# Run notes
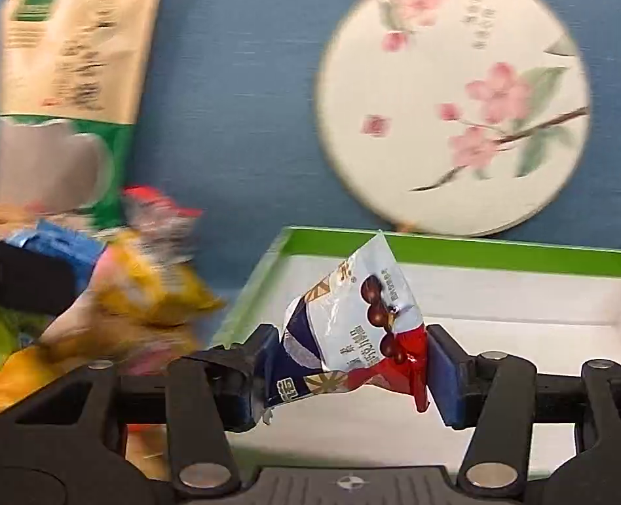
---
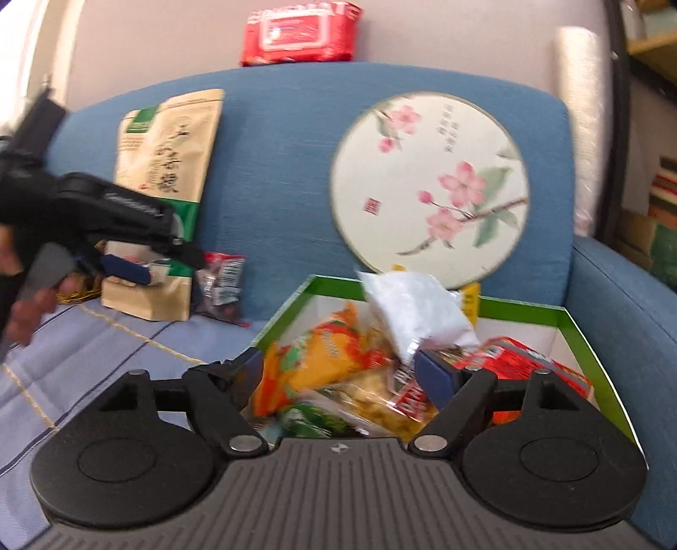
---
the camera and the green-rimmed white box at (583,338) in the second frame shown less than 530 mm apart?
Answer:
Yes.
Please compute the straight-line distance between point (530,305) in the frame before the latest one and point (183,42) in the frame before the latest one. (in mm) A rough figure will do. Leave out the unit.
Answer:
359
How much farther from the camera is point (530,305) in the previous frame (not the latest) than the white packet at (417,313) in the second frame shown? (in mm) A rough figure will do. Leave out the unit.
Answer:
147
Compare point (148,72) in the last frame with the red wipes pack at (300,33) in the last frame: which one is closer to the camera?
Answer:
red wipes pack at (300,33) in the last frame
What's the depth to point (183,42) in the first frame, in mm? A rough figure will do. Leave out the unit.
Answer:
385
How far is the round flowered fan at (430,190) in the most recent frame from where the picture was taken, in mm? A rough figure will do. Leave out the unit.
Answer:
293
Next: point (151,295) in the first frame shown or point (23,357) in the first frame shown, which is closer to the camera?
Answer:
point (23,357) in the first frame shown
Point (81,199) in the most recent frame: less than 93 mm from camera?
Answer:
No.
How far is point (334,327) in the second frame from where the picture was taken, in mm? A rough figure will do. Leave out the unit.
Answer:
213
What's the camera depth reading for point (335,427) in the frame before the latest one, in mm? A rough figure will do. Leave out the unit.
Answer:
272
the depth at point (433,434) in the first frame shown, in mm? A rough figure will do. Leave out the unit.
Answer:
263
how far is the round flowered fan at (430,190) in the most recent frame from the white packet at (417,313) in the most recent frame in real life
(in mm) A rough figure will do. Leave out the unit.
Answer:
149
